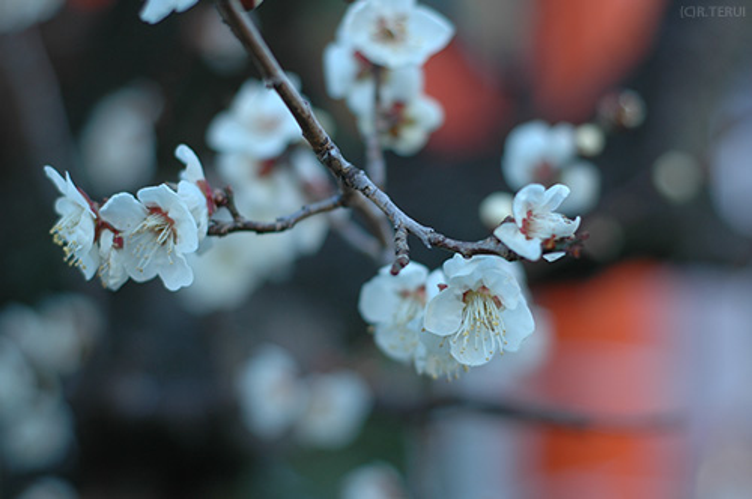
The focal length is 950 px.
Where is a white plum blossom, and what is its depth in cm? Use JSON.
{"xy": [75, 224], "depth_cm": 23.0}
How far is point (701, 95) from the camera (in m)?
0.44
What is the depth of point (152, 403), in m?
0.42
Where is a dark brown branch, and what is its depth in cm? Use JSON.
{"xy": [539, 415], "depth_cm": 31.6}
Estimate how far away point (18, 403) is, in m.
0.41
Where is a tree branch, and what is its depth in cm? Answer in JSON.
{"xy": [266, 226], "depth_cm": 22.5}
